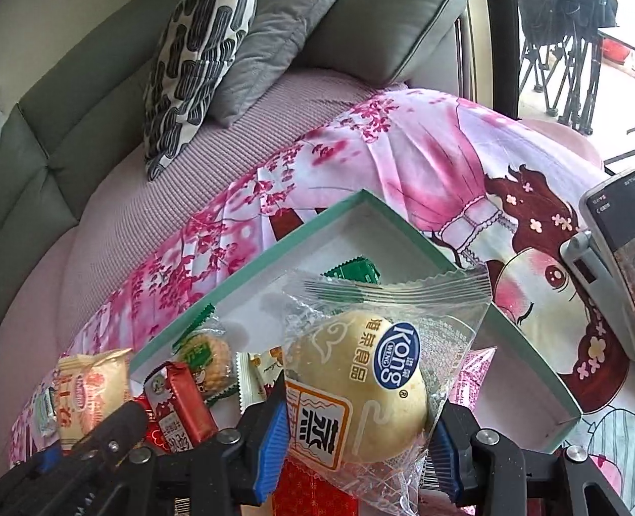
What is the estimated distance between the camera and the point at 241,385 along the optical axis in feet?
0.66

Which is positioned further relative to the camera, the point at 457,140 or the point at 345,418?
the point at 457,140

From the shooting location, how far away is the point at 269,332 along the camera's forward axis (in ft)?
0.79

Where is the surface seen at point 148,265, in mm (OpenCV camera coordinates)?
(-227, 3, 375)

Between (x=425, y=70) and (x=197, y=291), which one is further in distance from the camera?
(x=425, y=70)

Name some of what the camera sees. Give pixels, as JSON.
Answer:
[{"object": "clear-wrapped pale round bun", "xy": [359, 384]}]

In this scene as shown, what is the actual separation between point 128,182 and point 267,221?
43.7cm

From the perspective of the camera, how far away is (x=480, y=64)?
71.5 centimetres

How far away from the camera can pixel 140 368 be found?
25.5cm

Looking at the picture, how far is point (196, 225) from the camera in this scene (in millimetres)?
371

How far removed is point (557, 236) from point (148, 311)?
16.39 inches

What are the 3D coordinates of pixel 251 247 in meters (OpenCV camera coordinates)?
(-0.066, -0.011, 0.305)

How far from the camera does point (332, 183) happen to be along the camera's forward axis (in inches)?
12.64

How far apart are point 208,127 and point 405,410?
0.55 metres

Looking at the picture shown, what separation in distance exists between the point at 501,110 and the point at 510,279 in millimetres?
996

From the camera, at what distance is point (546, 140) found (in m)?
0.26

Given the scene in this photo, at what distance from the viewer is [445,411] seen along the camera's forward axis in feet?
0.27

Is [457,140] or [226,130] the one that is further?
[226,130]
